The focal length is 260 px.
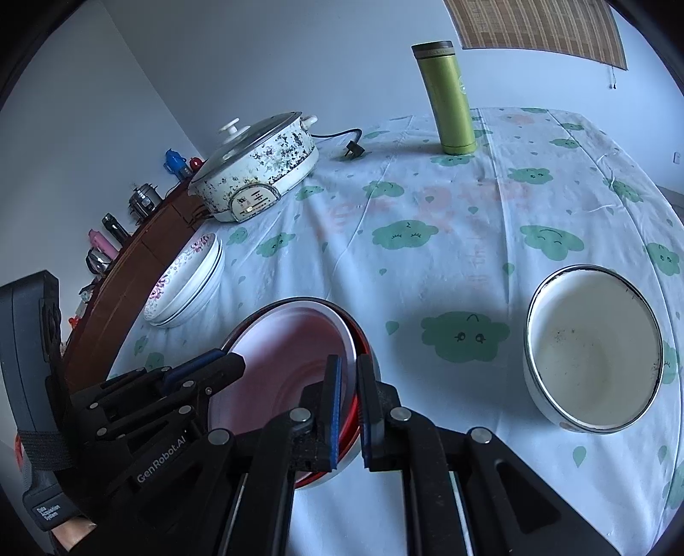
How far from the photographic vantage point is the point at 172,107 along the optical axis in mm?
1720

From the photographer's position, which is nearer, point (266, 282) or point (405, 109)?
point (266, 282)

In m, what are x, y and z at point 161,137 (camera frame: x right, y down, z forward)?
(-1.813, -1.551, 1.773)

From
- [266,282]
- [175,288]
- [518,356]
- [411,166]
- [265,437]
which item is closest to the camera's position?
[265,437]

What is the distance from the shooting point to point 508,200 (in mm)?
241

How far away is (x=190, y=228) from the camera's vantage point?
1871mm

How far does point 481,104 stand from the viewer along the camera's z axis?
1.133m

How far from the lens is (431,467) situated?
5.4 centimetres

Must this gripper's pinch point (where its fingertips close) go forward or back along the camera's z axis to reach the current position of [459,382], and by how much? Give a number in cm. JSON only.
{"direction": "forward", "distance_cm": 3.1}

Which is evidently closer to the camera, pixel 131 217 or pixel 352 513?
pixel 352 513

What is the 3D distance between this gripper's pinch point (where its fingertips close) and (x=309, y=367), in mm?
42

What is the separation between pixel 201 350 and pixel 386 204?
0.966ft

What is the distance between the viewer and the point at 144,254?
153.8cm

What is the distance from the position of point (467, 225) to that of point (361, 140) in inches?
15.52

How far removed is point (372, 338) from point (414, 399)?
6.3 cm

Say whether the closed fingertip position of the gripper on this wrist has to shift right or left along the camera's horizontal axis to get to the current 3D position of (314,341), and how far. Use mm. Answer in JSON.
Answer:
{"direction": "left", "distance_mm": 19}

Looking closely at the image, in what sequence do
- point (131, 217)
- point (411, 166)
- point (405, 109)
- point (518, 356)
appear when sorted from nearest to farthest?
point (518, 356) < point (411, 166) < point (405, 109) < point (131, 217)

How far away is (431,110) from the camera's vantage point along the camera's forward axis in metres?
1.310

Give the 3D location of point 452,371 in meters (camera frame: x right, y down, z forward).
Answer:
(0.075, 0.054, 0.167)

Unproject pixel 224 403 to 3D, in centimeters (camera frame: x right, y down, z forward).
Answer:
(-8.2, 7.4, 15.6)

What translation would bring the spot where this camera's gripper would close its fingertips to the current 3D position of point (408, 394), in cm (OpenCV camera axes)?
(4.3, 3.3, 4.1)

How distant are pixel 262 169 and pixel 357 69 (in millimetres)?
1478

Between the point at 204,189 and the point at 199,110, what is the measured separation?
2.300m

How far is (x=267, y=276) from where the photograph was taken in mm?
322

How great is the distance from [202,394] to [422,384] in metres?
0.141

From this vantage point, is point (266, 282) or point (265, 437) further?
point (266, 282)

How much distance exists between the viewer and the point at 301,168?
17.72 inches
